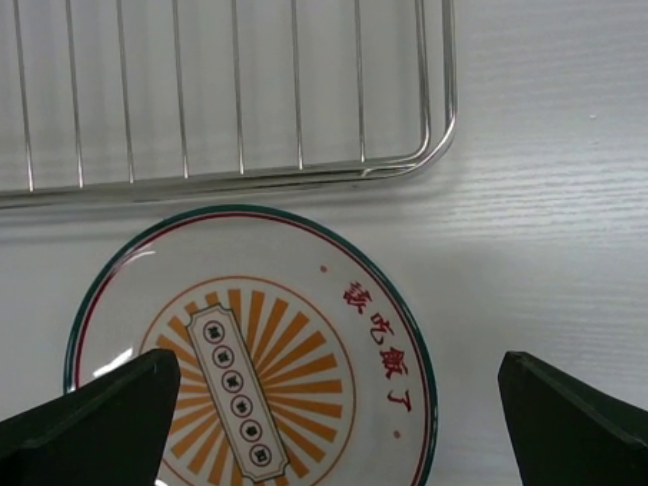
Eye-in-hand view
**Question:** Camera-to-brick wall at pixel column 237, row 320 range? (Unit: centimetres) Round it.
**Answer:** no brick wall in this image

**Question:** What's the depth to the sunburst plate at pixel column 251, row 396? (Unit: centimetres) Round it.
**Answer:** 29

